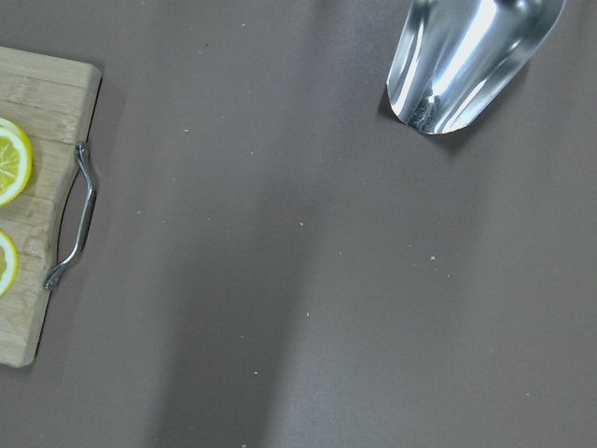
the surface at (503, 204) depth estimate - 328 millimetres
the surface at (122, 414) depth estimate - 337 millimetres
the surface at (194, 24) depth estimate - 350 millimetres
